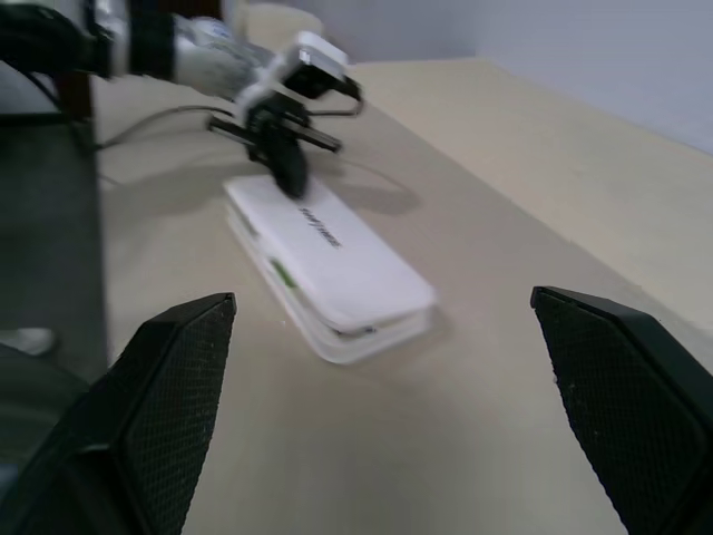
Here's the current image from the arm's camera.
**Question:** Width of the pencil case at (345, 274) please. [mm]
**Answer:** Around 96 mm, I'd say.

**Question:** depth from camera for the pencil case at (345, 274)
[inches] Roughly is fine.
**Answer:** It's about 12 in away.

